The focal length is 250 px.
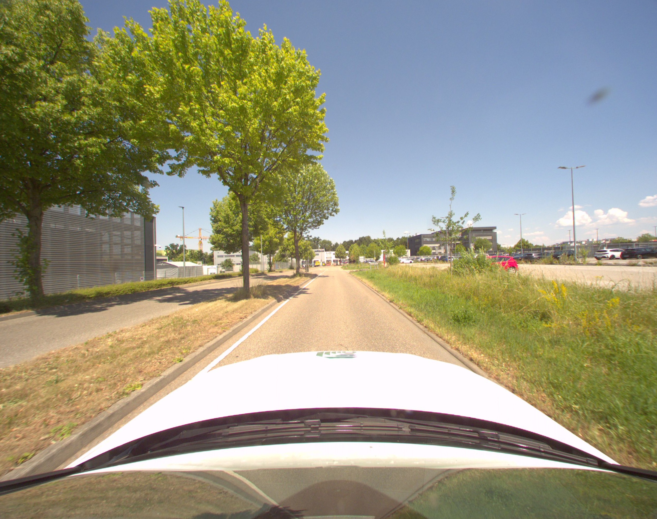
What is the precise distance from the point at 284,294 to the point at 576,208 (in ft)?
105

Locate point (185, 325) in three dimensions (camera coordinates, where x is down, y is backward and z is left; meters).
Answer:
(1.51, -5.62, 3.38)

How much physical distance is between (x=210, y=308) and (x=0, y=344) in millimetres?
3781

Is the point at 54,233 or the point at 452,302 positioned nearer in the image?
the point at 452,302

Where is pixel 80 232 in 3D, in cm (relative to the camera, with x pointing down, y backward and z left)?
(-210, -2040, 2099)

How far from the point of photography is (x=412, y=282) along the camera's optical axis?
12822mm

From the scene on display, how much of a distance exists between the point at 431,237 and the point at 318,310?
8296 millimetres

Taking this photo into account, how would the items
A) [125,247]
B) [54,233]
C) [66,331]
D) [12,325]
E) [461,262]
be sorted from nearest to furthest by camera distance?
[66,331]
[12,325]
[461,262]
[54,233]
[125,247]

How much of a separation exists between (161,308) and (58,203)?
5105 mm

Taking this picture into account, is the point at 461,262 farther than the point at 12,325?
Yes

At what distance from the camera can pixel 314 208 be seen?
19.9 metres

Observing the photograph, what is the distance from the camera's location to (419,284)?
11.7 m

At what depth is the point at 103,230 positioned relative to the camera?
22.5m

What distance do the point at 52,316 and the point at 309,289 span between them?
9261mm

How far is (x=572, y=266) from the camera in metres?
23.0

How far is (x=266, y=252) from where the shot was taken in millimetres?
35434

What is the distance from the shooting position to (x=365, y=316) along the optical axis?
6.73m

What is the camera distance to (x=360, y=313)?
7.18 meters

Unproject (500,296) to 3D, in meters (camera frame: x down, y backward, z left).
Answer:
(0.99, -6.48, -4.43)

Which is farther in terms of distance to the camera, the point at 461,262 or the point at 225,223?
the point at 225,223

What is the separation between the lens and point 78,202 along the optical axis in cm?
921

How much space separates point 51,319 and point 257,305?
5414 millimetres

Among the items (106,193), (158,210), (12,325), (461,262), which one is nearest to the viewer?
(12,325)
